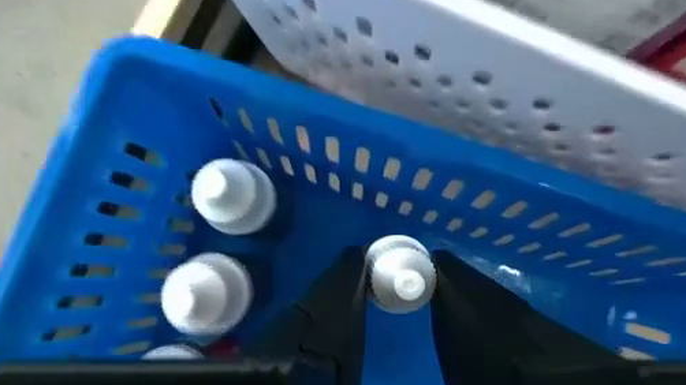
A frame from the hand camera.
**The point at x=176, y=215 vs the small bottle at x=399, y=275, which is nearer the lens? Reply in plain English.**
Closer: the small bottle at x=399, y=275

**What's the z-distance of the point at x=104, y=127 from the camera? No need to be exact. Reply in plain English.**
It's roughly 86 millimeters from the lens.

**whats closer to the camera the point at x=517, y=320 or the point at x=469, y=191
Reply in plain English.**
Should be the point at x=517, y=320.

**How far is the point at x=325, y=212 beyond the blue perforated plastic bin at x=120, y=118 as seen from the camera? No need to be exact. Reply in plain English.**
Roughly 44 millimeters.

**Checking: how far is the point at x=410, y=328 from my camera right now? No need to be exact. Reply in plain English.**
Its depth is about 129 millimeters.

